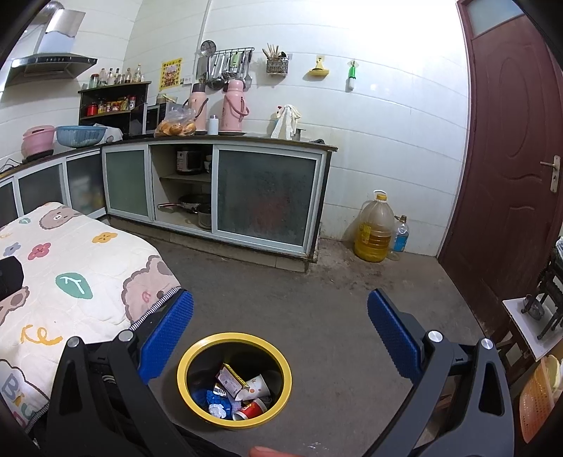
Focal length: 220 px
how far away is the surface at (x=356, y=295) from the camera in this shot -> roughly 1.13 m
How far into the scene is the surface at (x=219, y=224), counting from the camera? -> roughly 1.29 m
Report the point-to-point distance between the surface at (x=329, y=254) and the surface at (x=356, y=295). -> roughly 0.46 m
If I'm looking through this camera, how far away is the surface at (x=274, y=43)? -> roughly 1.24 m
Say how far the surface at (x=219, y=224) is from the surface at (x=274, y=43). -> roughly 1.47 m
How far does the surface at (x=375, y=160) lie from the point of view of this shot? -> roughly 1.46 m
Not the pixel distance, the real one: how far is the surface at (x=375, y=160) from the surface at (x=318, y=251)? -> roughly 0.82 m
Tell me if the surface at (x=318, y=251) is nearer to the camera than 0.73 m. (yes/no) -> no
